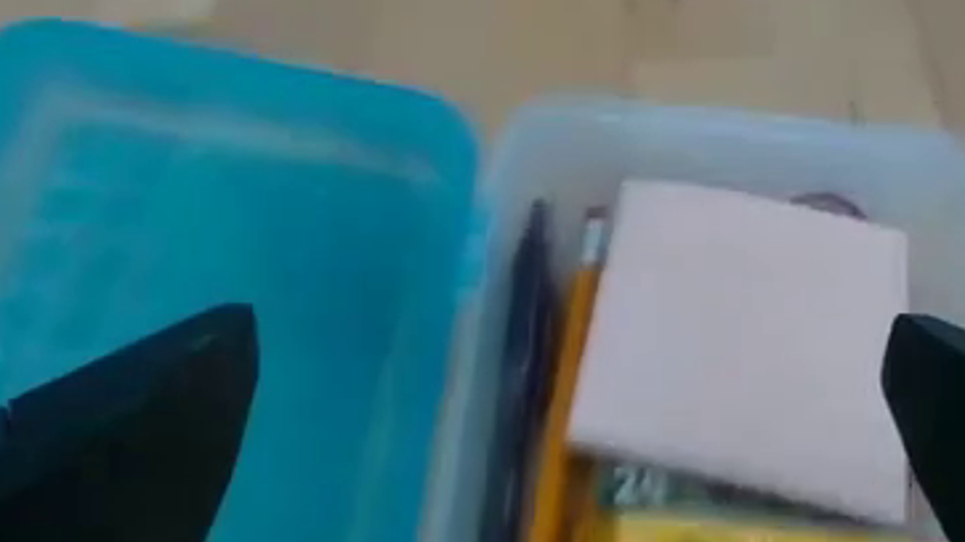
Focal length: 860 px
Suppose a camera move to centre the pink notepad at x=740, y=344 is too large. Which side of centre will the pink notepad at x=740, y=344 end up on, left or right? -> Left
If the gripper's lateral error is its position minus the pink notepad at x=740, y=344's, with rightward positive in the camera view, is that error negative or positive? -> Negative
